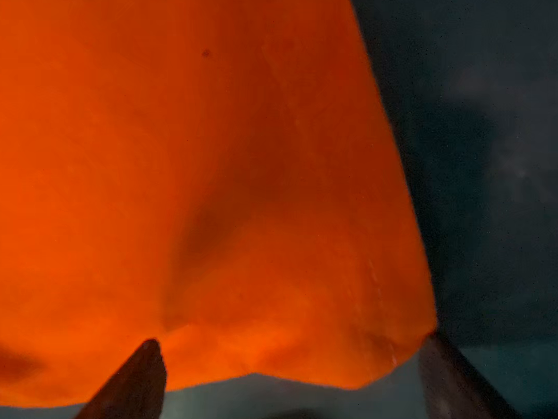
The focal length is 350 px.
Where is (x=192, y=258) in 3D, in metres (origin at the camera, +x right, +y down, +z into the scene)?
(-0.023, 0.011, 0.094)

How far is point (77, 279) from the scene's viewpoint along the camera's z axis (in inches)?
4.13

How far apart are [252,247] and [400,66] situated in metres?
0.051

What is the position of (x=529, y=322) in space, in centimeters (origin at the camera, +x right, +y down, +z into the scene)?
(6.4, 2.7, 9.2)

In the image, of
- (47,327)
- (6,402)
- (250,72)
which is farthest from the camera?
(6,402)

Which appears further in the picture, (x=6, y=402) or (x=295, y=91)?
(x=6, y=402)

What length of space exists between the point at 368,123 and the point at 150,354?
0.265ft

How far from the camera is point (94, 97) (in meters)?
0.077

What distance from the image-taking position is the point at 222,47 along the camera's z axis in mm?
68

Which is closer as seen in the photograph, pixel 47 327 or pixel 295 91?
pixel 295 91

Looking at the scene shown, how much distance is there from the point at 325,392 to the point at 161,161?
3.45 inches

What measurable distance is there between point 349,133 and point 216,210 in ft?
0.120

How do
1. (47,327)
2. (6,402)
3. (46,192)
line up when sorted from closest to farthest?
(46,192) < (47,327) < (6,402)

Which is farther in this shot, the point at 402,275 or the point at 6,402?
the point at 6,402

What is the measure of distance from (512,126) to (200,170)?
6.7 centimetres

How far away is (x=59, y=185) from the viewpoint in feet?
0.294

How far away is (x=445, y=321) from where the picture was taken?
0.318 ft

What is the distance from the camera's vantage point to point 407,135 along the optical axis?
72 mm

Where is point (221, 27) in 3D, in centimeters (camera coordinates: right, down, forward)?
(-1.2, -3.4, 6.7)

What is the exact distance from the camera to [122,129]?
81 mm

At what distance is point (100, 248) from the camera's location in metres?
0.099

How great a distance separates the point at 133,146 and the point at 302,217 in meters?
0.043

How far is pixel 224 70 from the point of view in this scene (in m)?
0.071
